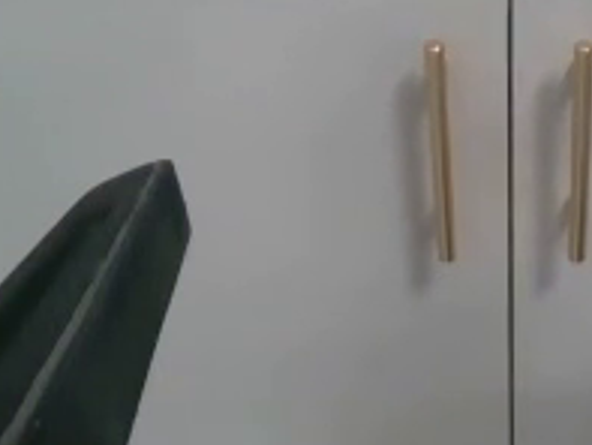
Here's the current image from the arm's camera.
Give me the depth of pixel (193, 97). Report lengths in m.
0.587 m.

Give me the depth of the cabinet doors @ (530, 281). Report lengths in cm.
63.2 cm.

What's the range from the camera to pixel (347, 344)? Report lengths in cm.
68.9 cm.

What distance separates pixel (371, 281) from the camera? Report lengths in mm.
651 mm.

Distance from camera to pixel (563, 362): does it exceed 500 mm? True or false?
True.

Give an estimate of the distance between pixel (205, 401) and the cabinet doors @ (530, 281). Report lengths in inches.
10.3 in.

